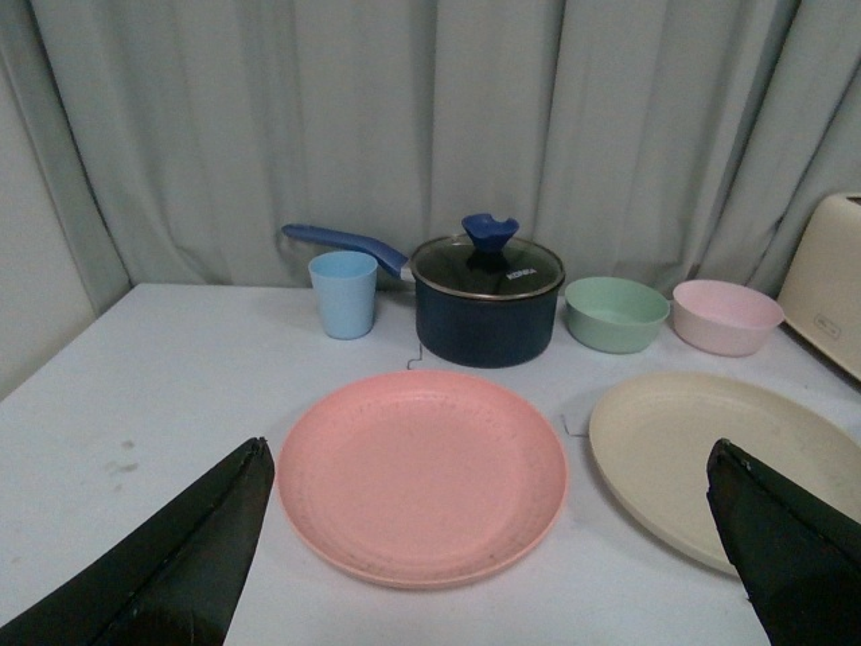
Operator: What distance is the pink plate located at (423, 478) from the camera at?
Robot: 44.2 cm
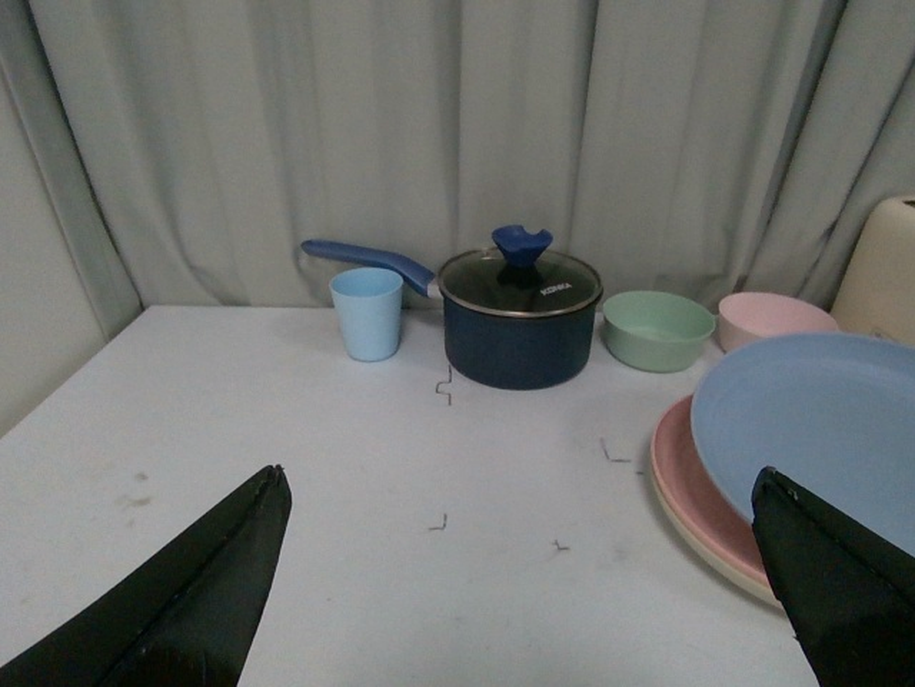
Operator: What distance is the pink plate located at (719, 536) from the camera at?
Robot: 39.3 cm
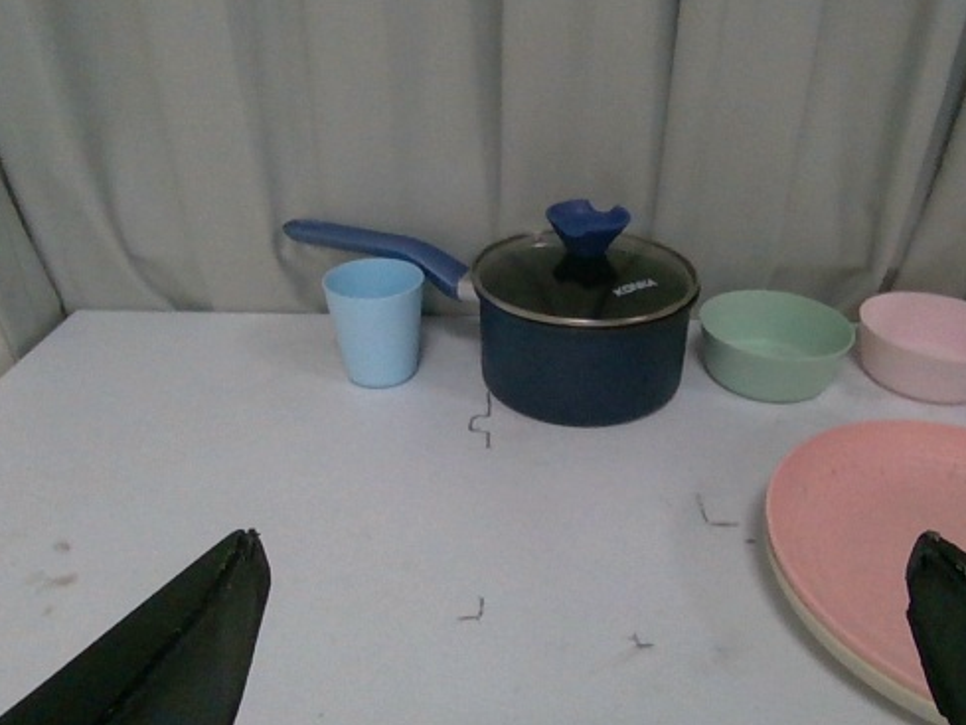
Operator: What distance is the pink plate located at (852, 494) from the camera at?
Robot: 48.8 cm
